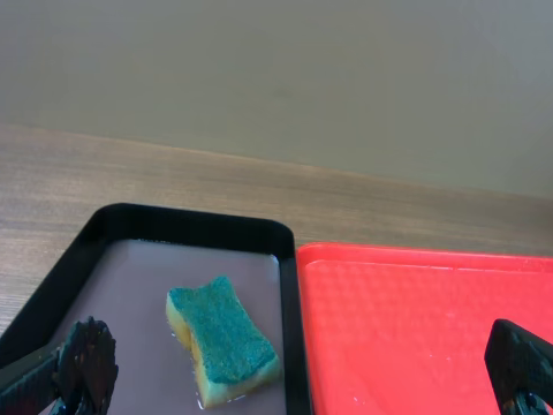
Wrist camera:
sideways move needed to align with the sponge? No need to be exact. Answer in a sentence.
With respect to the gripper tips, the lateral displacement of the sponge is 59 millimeters to the left.

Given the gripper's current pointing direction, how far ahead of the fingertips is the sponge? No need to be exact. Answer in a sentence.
For the fingertips to be even with the sponge, the arm must advance 123 millimeters.

